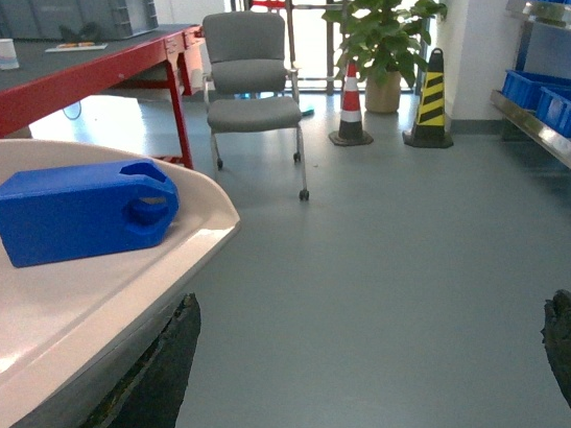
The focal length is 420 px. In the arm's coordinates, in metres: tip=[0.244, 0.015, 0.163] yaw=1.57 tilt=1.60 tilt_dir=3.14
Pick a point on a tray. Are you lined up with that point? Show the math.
Tray: at (82, 310)
Where the gripper would land if lowered vertically: below the image
Offset right in the image ~ -0.141 m
Offset up in the image ~ 0.087 m
Image right, in the arm's axes = (cos(yaw), sin(yaw)) = (cos(1.57), sin(1.57)) = (0.001, 1.000)
Image up, in the arm's axes = (-sin(yaw), cos(yaw)) = (-1.000, 0.001)
Move = offset right * image right + offset up * image up = -0.141 * (0.001, 1.000) + 0.087 * (-1.000, 0.001) = (-0.087, -0.141) m
Goal = tip + move = (0.244, 0.015) + (-0.087, -0.141) = (0.157, -0.126) m
Length of the move = sqrt((-0.087)**2 + (-0.141)**2) = 0.166 m
Lined up (within 0.02 m)? 0.166 >= 0.02, so no
